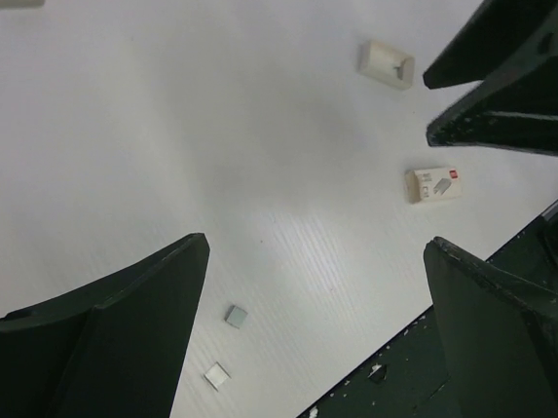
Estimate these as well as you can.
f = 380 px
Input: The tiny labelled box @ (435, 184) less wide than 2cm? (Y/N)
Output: N
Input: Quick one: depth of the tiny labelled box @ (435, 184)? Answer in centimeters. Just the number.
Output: 35.9
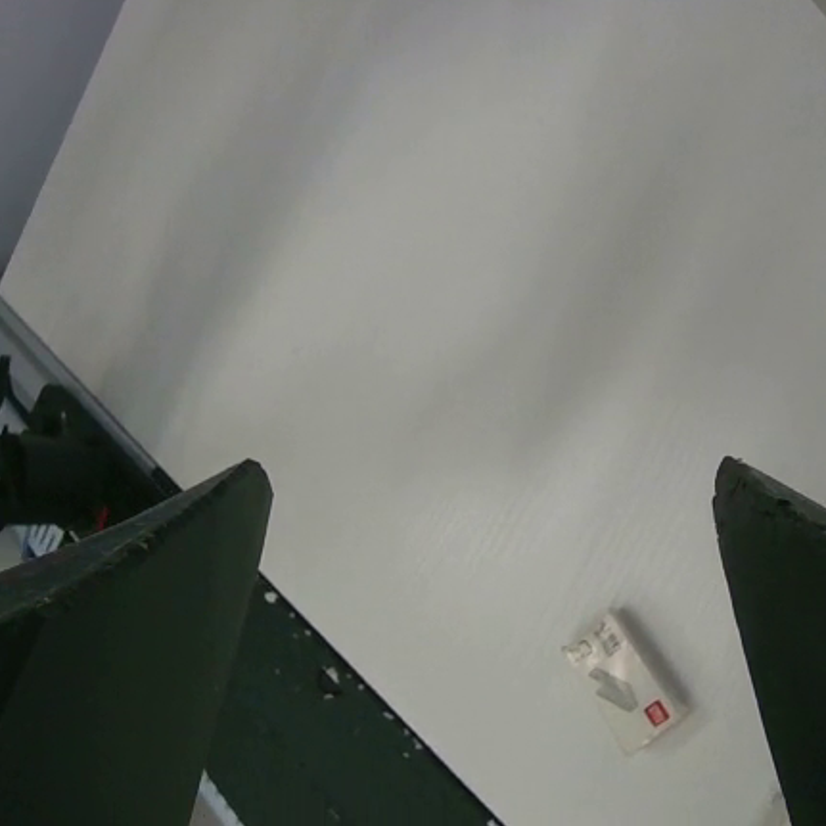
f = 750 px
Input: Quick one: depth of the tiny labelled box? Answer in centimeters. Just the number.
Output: 31.8
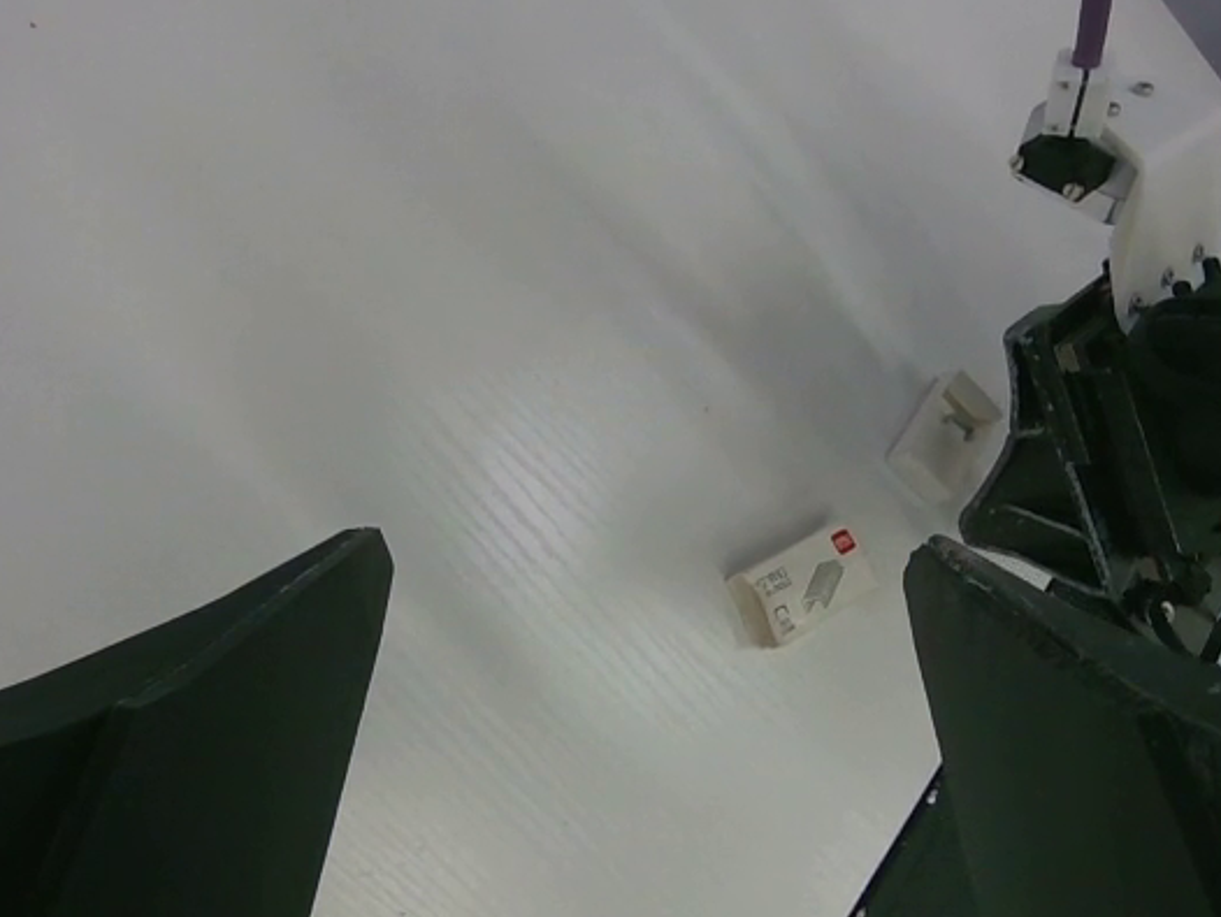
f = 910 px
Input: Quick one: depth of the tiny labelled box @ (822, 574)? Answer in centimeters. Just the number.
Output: 34.2
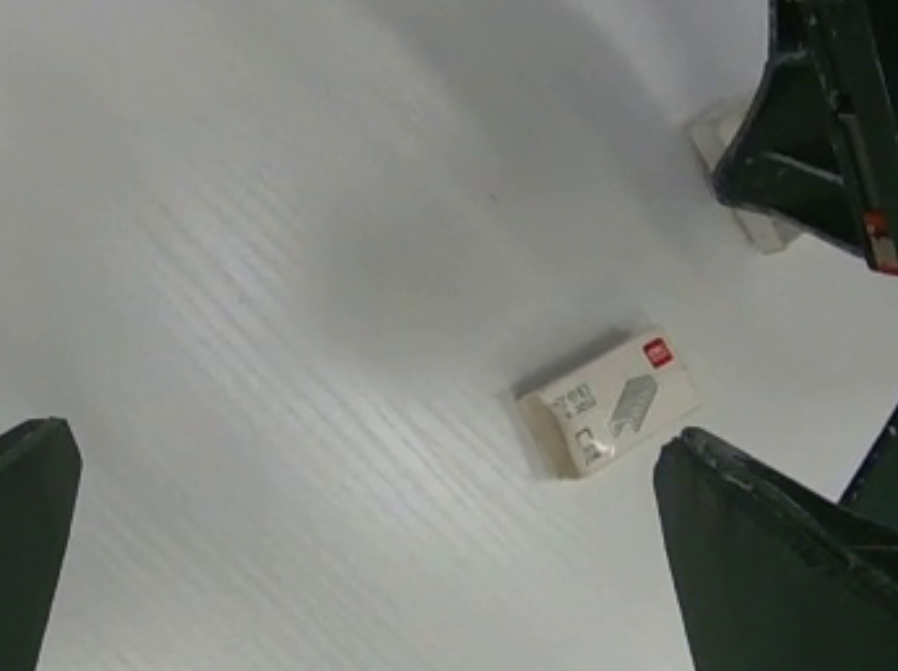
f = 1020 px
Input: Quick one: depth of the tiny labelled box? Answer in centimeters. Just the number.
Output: 31.5
